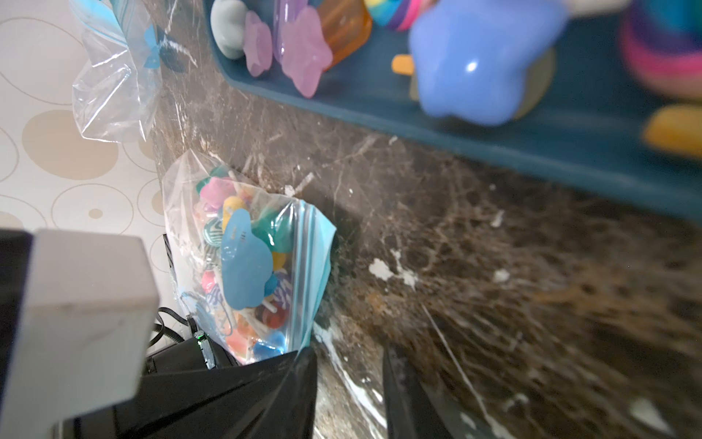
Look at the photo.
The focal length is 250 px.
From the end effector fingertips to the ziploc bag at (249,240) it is 7.1 centimeters.
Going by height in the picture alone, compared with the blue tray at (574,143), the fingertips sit lower.
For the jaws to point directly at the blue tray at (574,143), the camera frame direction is up.
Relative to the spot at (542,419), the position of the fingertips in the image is higher.
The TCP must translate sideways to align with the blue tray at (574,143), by 3.8 centimeters to the right.
